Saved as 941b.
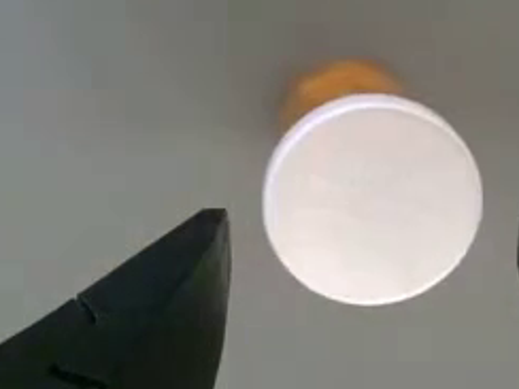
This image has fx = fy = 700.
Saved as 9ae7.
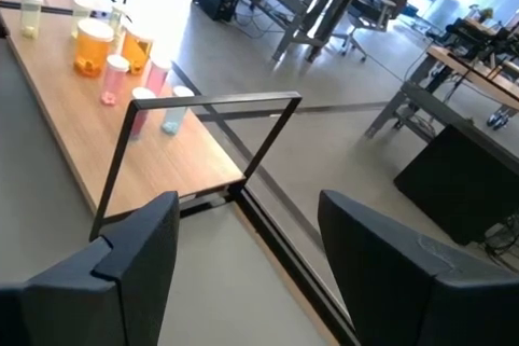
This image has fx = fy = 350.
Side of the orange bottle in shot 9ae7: left.
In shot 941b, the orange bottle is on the right.
